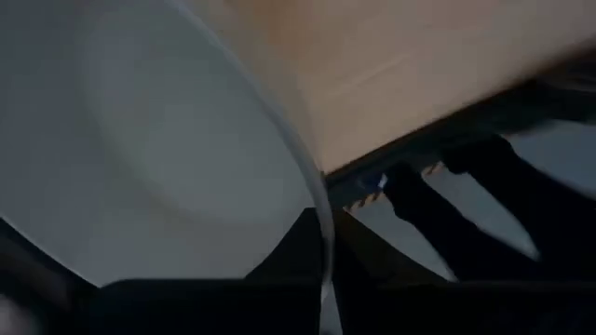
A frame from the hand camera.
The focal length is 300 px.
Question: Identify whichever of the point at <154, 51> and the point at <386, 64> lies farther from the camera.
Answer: Measured from the camera, the farther of the point at <154, 51> and the point at <386, 64> is the point at <386, 64>.

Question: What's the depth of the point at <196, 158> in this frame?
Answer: The range from the camera to the point at <196, 158> is 6.2 inches.

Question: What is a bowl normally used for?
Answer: A bowl is normally used for holding food or liquid.

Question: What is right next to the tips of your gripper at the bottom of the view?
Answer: the rim of a pale, round dish

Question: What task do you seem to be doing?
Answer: I seem to be holding or moving a pale, round dish with the gripper.

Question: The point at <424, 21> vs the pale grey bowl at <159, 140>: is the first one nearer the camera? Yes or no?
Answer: No.

